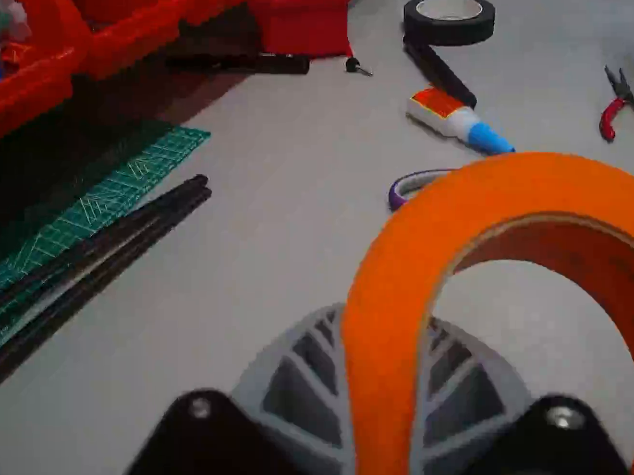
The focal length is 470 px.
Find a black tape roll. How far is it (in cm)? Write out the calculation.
Pixel: (447, 17)
Opposite edges: (403, 19), (494, 19)
Size in pixels = 494 - 403 = 91 px
True size ~ 10.6 cm
Depth = focal length * true size / size in pixels = 470 * 10.6 / 91 = 54.7 cm
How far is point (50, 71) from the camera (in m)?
0.271
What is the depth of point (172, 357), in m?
0.246
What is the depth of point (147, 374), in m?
0.238
